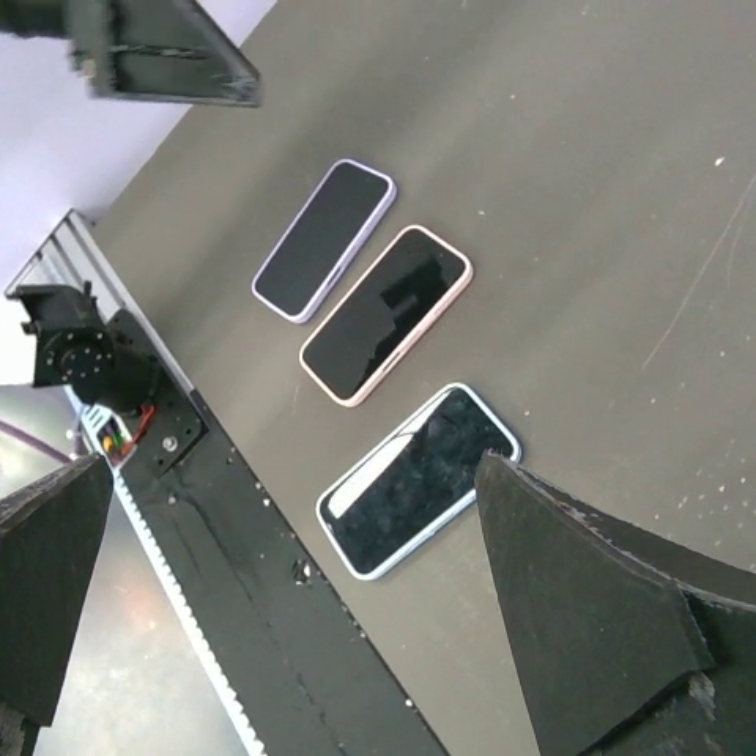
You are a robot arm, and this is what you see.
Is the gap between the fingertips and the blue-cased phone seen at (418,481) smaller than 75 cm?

Yes

